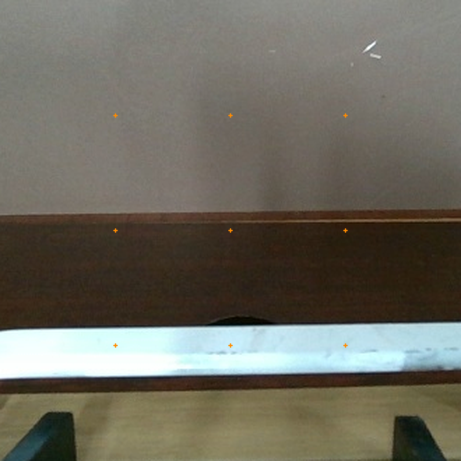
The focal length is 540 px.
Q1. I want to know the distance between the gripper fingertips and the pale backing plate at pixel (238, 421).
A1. roughly 0.7 centimetres

